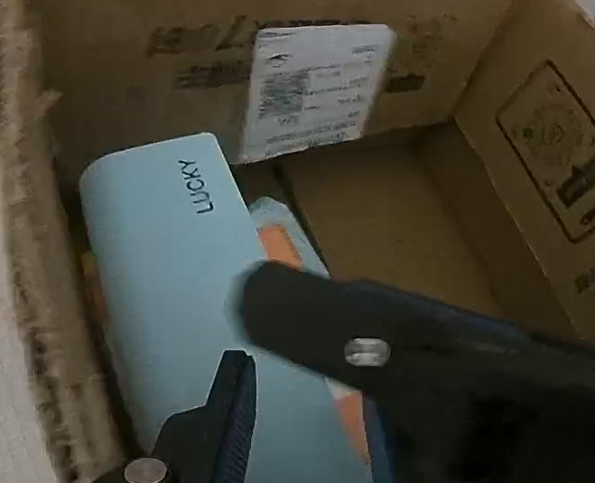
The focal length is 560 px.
The surface at column 224, row 106 lies at roughly 27cm from the camera.
Measured from the camera, the surface at column 372, row 253 is 37cm away.
Taking the surface at column 69, row 430 as the reference, the surface at column 137, row 56 is farther away by 12cm.
The distance between the lens and the surface at column 133, row 163 is 19cm.
The Euclidean distance from the surface at column 69, row 430 to the surface at column 137, row 56 measures 17cm.
The depth at the surface at column 16, row 28 is 14cm.
The z-distance from the camera to the surface at column 153, row 366 is 16cm.
